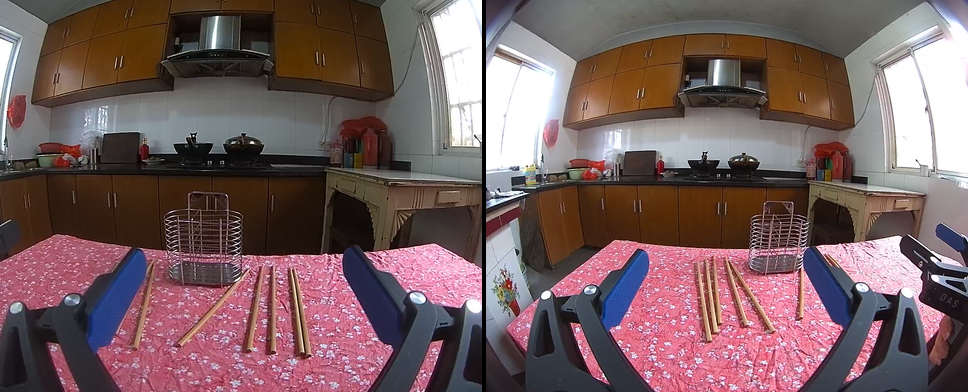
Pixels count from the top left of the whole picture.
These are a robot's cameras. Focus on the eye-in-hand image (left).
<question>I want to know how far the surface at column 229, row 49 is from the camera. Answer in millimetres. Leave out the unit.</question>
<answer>1573</answer>
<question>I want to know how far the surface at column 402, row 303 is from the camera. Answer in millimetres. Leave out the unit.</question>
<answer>63</answer>
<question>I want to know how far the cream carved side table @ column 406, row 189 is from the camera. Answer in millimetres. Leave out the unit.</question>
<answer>726</answer>
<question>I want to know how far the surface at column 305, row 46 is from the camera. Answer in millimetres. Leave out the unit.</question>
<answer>1511</answer>
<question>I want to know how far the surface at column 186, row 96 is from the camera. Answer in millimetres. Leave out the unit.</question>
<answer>1919</answer>
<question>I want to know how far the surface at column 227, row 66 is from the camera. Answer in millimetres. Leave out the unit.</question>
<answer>1651</answer>
